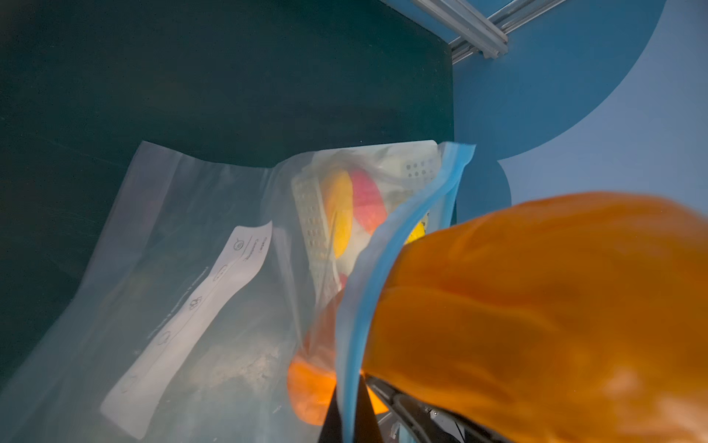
Operator: Can you tell me whether the point at (340,365) or the point at (203,148) is closer to the camera?
Robot: The point at (340,365).
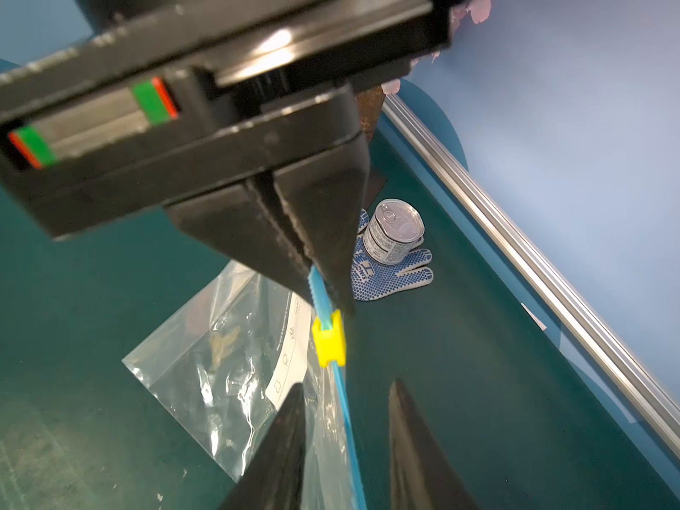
Operator: Can you tell me whether the yellow slider seen at (329,344) or the point at (652,168) is closer to the camera?
Robot: The yellow slider seen at (329,344).
